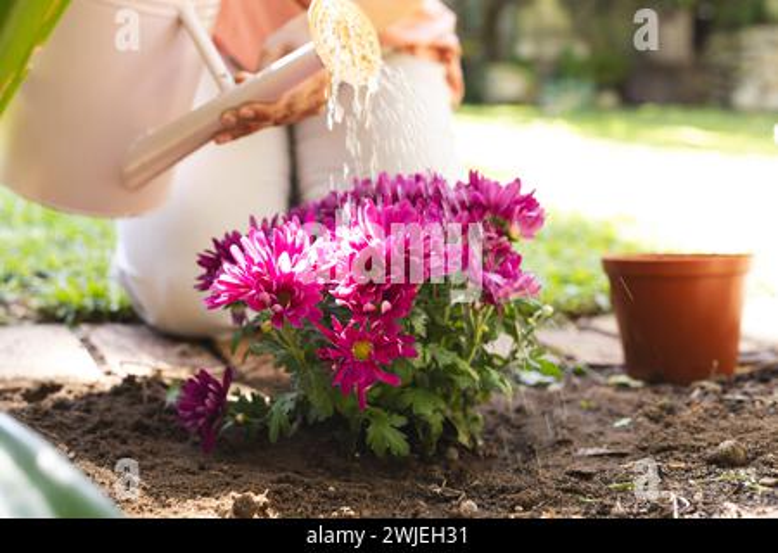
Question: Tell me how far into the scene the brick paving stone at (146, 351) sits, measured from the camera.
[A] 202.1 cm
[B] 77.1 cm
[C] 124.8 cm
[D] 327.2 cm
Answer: A

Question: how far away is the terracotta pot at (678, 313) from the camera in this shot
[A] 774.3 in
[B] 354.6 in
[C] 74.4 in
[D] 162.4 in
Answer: C

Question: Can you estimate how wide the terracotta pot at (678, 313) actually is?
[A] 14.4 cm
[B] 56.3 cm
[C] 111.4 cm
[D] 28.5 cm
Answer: A

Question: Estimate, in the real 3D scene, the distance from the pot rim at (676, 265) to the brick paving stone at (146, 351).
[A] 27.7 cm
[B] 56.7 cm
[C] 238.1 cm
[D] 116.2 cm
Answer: B

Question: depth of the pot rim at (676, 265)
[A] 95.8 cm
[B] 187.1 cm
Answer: B

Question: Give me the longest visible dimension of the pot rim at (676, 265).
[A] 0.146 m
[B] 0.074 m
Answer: A

